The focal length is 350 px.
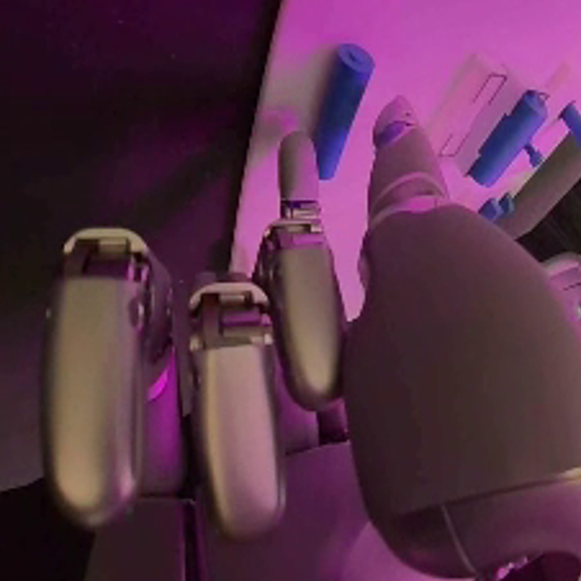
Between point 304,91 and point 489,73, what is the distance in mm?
99

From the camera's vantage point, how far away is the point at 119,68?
0.305ft

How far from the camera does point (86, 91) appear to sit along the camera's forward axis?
0.09 metres

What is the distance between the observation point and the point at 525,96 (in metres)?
0.15

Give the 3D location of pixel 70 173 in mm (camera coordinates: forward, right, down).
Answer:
(112, -81, -31)

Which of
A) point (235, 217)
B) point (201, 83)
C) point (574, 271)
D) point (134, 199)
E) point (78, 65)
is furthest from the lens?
point (574, 271)

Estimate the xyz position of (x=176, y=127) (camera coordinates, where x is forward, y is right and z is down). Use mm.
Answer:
(119, -43, -46)

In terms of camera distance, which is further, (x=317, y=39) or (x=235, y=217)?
(x=235, y=217)

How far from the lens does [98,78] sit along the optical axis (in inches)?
3.64

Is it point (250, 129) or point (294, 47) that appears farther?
point (250, 129)

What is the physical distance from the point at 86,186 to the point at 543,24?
240mm

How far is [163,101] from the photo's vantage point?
0.11 meters

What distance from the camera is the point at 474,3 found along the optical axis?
0.12 meters

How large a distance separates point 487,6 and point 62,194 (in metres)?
0.19

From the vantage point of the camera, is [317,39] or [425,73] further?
[425,73]

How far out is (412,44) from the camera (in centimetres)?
12.6

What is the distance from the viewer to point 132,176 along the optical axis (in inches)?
4.96

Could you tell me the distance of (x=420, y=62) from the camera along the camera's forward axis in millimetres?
136

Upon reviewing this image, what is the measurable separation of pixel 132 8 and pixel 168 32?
0.01 metres

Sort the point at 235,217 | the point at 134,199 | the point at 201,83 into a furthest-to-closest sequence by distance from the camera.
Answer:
the point at 235,217, the point at 134,199, the point at 201,83

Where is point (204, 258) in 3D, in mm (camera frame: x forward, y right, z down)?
(187, -47, -13)

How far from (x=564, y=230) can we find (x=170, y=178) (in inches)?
71.27

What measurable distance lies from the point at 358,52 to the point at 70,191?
11.4 centimetres
